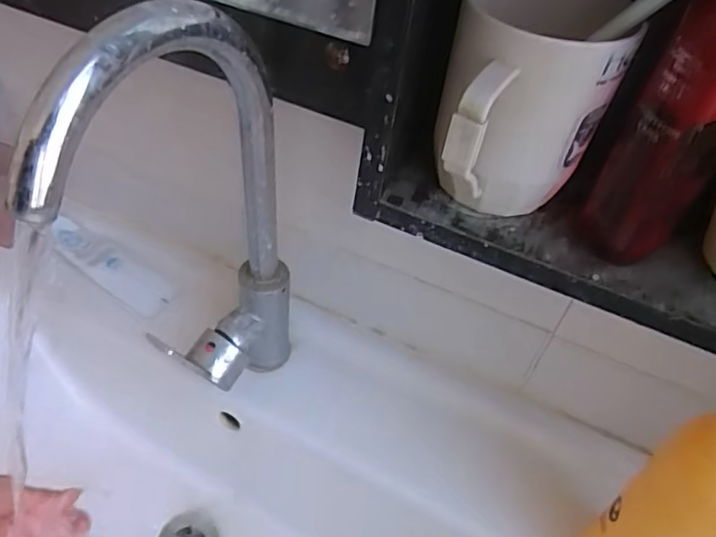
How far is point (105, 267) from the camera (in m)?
0.602
